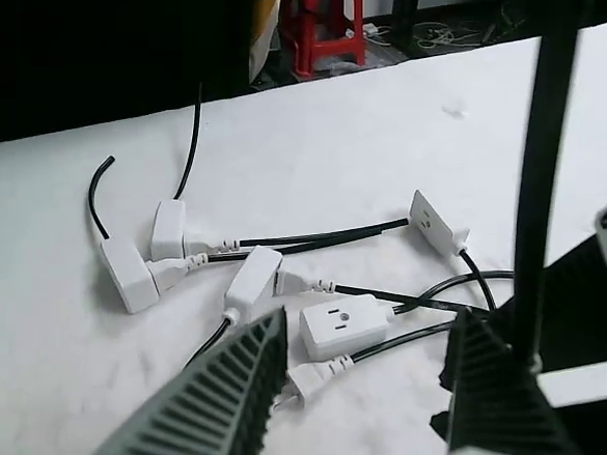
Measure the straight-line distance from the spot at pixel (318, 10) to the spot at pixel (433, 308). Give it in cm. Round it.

around 170cm

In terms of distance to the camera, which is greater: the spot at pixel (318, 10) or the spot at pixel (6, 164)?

the spot at pixel (318, 10)

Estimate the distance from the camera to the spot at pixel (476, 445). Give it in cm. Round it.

around 8cm

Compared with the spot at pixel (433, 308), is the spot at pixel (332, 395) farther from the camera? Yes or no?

no

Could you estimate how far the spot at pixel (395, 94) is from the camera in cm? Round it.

around 51cm

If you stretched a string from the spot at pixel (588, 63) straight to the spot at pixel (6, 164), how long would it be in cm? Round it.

around 64cm

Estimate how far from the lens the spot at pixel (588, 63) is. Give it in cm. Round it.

around 56cm

